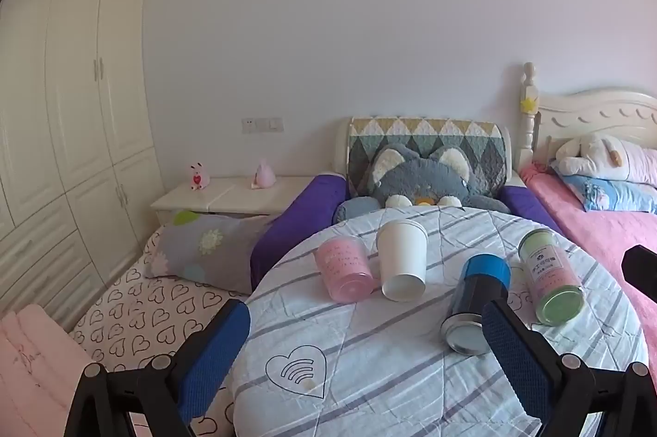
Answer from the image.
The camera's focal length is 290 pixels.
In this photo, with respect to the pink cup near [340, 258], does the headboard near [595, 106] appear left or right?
right
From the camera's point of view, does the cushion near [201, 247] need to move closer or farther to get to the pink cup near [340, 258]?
closer
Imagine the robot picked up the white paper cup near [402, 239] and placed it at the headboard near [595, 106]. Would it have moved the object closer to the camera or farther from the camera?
farther
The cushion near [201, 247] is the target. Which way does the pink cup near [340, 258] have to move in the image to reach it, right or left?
left
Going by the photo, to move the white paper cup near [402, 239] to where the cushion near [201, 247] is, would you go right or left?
left
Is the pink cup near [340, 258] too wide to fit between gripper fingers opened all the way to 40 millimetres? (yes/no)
yes
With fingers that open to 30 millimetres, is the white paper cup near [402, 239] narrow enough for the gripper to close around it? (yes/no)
no
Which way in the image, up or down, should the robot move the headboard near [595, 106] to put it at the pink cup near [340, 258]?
down
